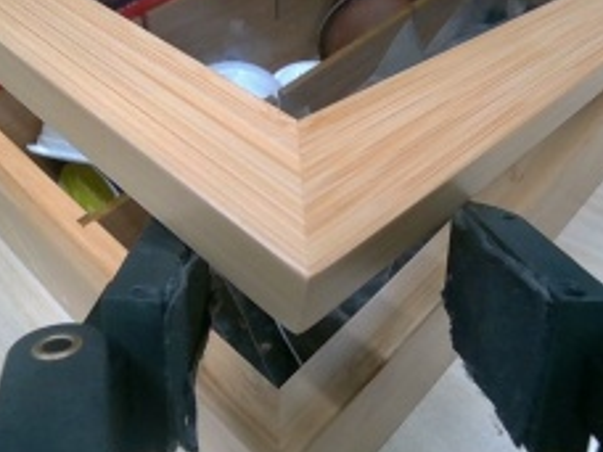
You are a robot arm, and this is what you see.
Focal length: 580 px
In terms of distance to the camera, between the point at (x=551, y=281) and the point at (x=416, y=355) the larger belongs to the point at (x=416, y=355).
The point at (x=498, y=244) appears at a camera distance of 0.083 metres.
The camera sees the point at (x=318, y=22) at a depth of 0.284 metres.
The estimated distance from the point at (x=175, y=1) to the point at (x=318, y=22) is 0.091 metres.
